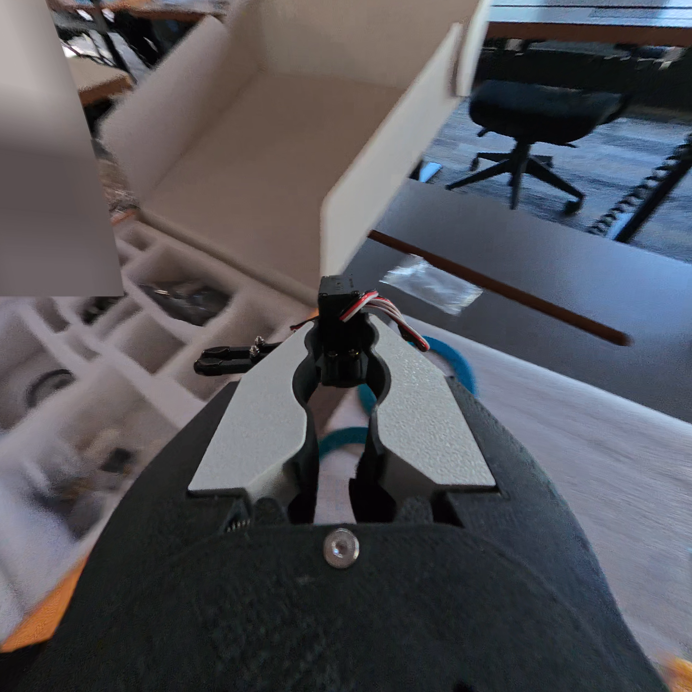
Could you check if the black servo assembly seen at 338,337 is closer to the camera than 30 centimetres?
yes

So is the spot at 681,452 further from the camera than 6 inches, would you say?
yes

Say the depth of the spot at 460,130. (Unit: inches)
roughly 81.9 inches

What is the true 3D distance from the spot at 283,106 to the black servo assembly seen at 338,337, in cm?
roughly 41.6 centimetres

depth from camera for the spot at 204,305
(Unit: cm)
roughly 32.0 centimetres

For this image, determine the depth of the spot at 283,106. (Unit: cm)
roughly 39.3 centimetres

